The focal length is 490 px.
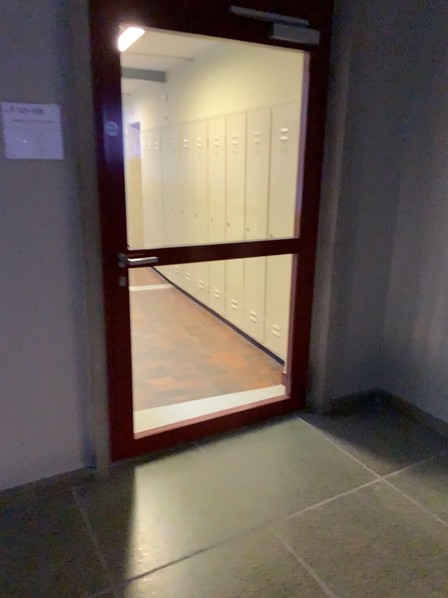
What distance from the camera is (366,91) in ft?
8.89

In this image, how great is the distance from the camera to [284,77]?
3.32 meters

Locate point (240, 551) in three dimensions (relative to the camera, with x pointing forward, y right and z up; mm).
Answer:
(1976, 69, -1034)

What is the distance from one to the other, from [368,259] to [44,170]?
191 centimetres

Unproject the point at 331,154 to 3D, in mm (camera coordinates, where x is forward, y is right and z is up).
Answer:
(2662, 583, 744)

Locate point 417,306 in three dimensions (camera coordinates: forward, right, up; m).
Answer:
(2.92, 1.15, -0.08)

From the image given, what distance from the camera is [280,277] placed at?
12.3 feet

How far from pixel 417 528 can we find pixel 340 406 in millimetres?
1052

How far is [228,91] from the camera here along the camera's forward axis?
4.10 m

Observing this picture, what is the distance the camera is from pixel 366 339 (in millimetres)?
3160

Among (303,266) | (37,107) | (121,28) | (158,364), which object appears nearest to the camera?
(37,107)

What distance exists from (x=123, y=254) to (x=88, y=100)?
69cm

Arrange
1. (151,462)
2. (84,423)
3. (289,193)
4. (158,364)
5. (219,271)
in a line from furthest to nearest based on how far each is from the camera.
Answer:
(219,271) > (158,364) > (289,193) > (151,462) > (84,423)

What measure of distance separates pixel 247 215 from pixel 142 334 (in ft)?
4.63

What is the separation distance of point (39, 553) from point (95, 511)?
0.95ft

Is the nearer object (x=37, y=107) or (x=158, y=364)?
(x=37, y=107)

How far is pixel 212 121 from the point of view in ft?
14.6

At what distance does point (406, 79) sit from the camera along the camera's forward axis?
2752 millimetres

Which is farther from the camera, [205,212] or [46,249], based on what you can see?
[205,212]

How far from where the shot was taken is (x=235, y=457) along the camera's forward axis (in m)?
2.59

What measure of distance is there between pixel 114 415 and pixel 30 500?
1.70 feet

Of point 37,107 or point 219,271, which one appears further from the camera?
point 219,271

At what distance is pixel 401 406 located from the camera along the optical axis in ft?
10.1
